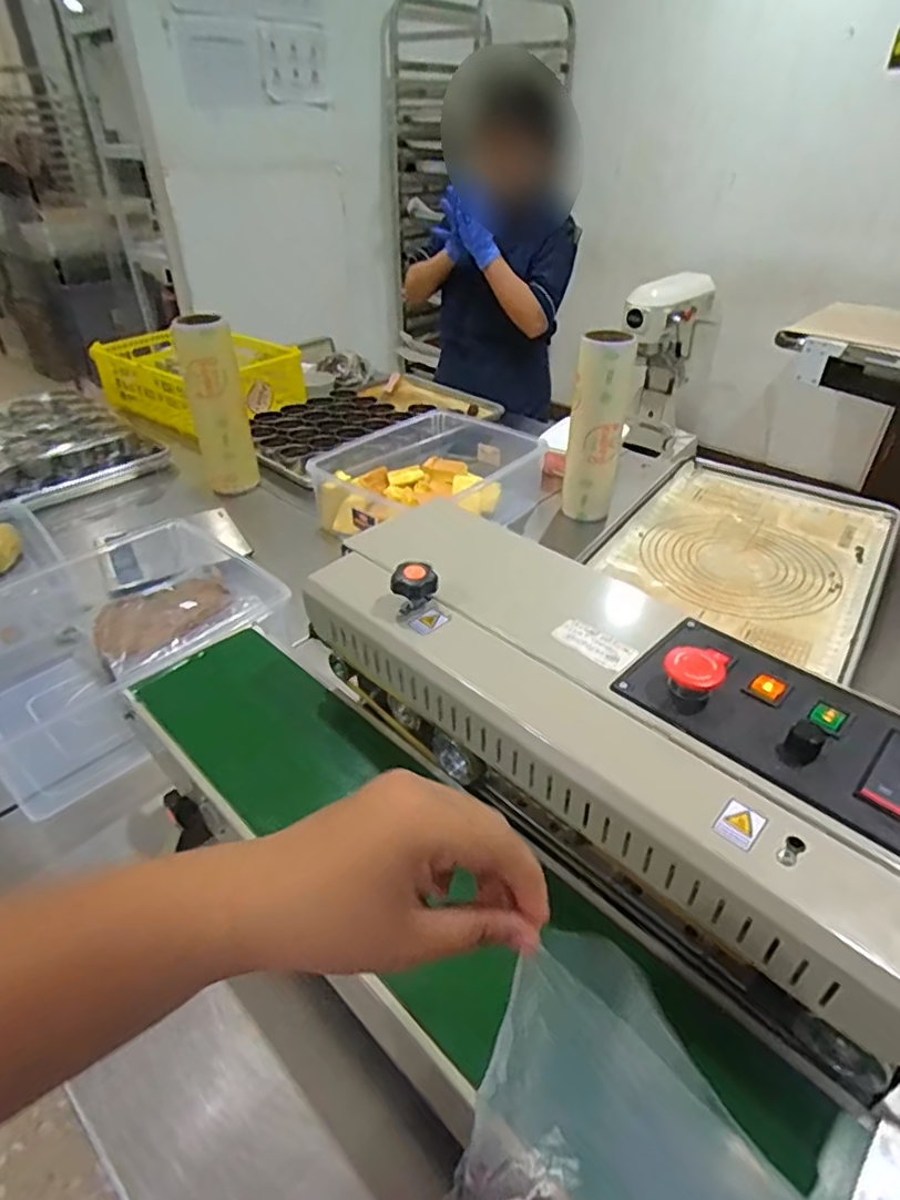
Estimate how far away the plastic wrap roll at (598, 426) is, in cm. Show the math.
Edge pixels: (611, 329), (586, 523)
Actual size ≈ 33.6 cm
Size in pixels = √((611 − 586)² + (523 − 329)²) = 196 px
Focal length ≈ 640 px
Depth = focal length × actual size / size in pixels = 640 × 33.6 / 196 = 109.7 cm
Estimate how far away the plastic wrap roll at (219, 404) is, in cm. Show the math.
Edge pixels: (196, 314), (236, 496)
Actual size ≈ 34.3 cm
Size in pixels = √((236 − 196)² + (496 − 314)²) = 186 px
Depth = focal length × actual size / size in pixels = 640 × 34.3 / 186 = 118.0 cm
